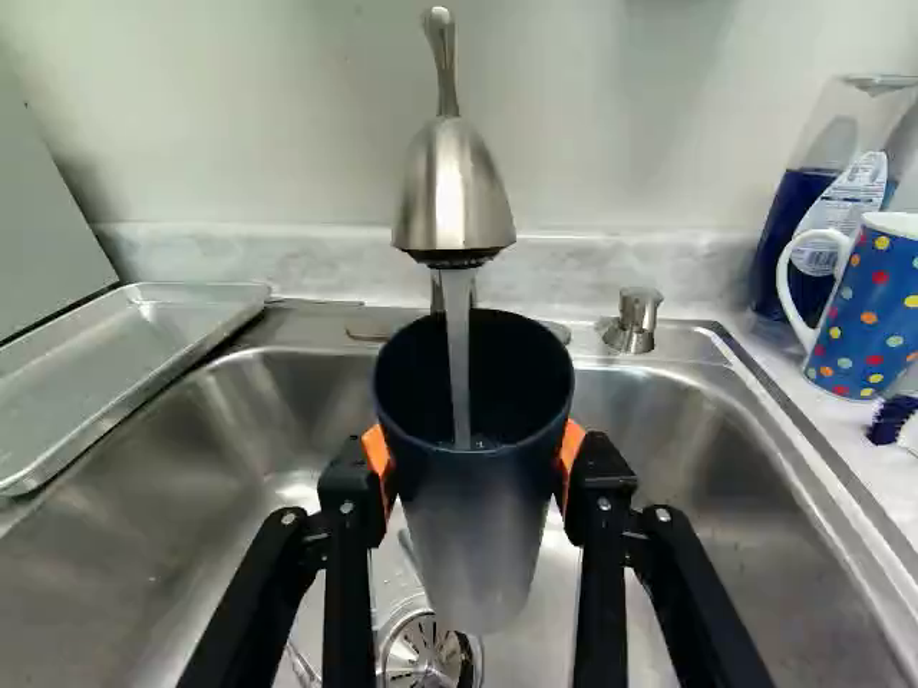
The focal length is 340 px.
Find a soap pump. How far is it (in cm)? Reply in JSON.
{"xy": [631, 320], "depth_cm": 35.3}
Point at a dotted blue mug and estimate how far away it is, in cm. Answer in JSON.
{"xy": [864, 307], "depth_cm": 26.3}
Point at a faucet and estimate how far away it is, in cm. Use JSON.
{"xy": [455, 194], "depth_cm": 13.2}
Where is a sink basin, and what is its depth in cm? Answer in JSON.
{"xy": [689, 459], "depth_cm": 33.8}
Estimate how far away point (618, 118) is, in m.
0.358
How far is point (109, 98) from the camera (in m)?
0.398
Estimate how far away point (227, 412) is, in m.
0.388
